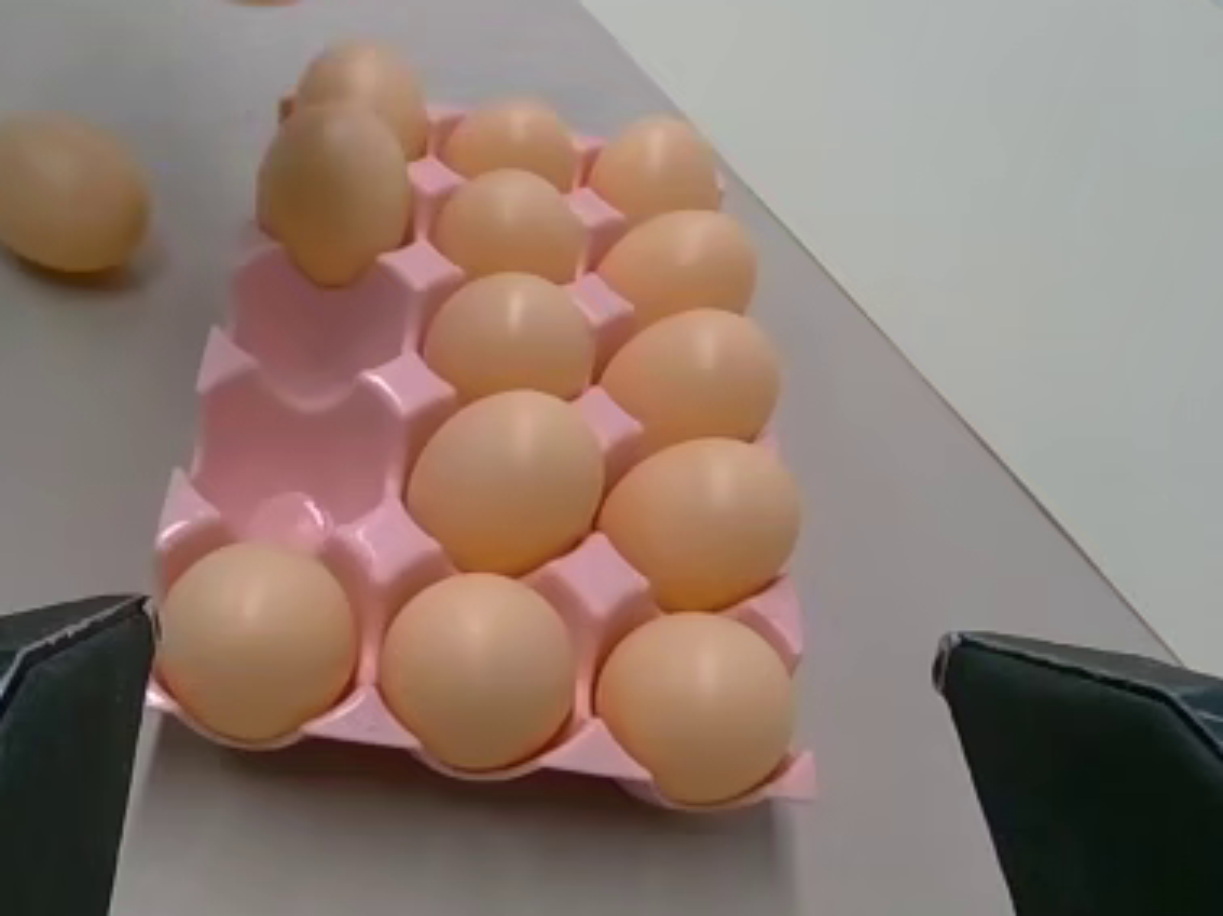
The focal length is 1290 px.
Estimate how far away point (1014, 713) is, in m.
0.093
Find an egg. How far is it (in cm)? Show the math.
Position in the image: (473, 658)
Opposite edges: (411, 601), (548, 738)
Size in the image = sqrt((548 - 411)**2 + (738 - 601)**2) = 194 px
True size ~ 3.6 cm
Distance = focal length * true size / size in the image = 1290 * 3.6 / 194 = 23.9 cm
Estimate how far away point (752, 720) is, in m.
0.235
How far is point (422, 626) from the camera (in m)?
0.236
